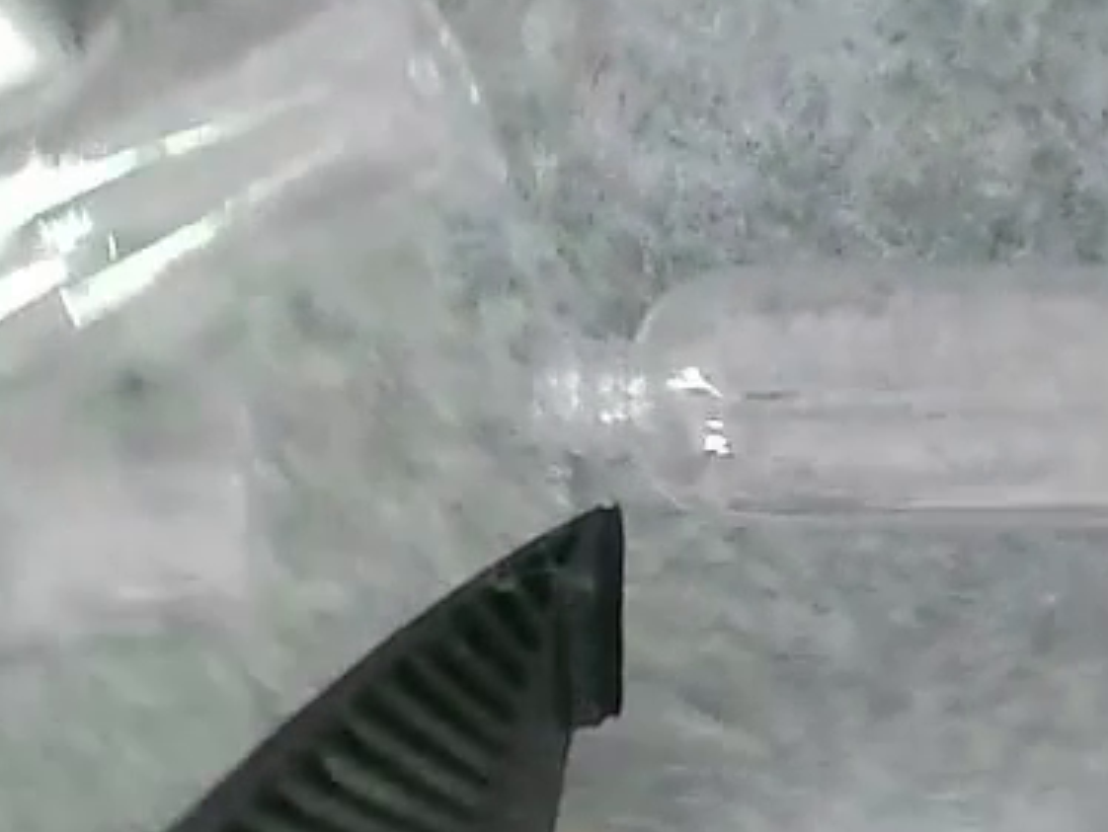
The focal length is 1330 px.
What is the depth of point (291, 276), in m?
0.229
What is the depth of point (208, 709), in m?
0.256
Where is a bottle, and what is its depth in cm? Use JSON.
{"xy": [777, 389], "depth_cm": 23.6}
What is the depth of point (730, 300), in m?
0.231
